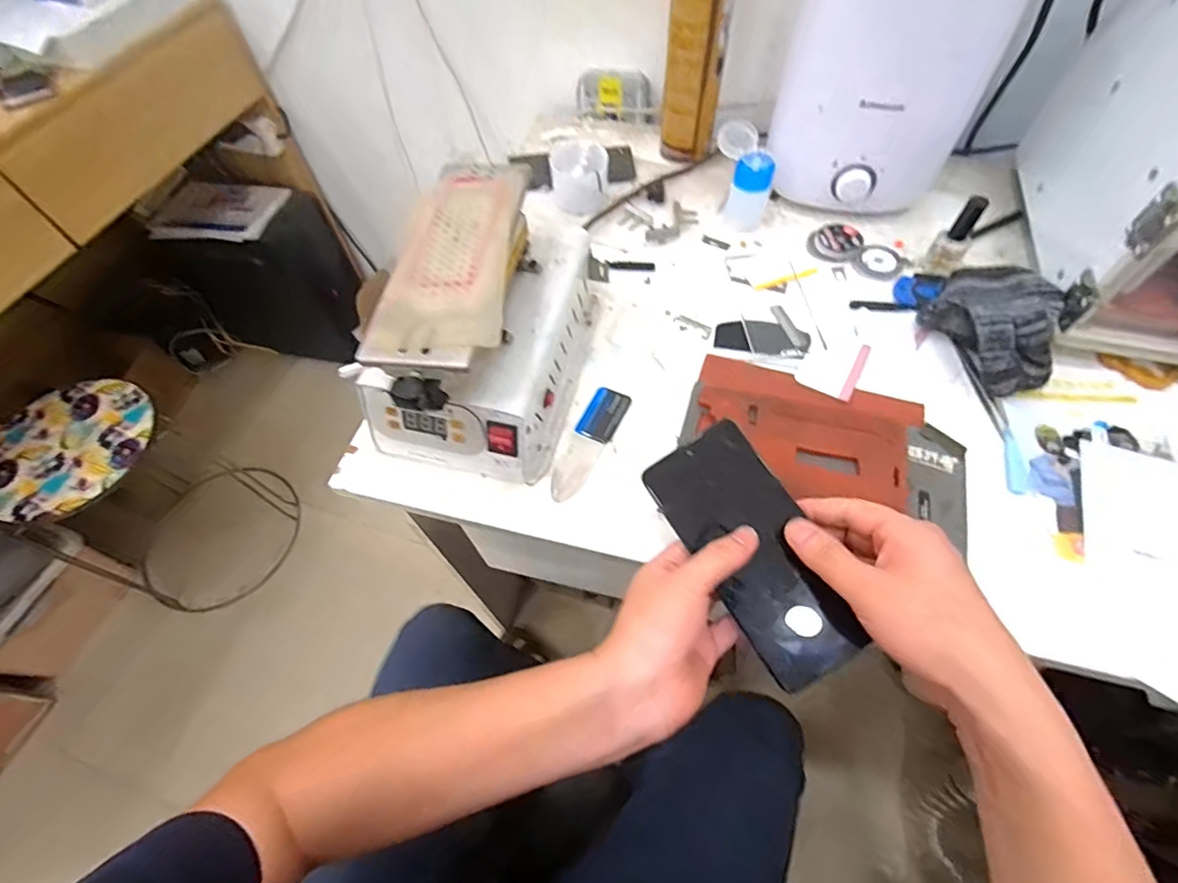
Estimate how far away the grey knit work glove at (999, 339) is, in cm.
47.1
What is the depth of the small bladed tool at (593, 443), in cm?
46.6
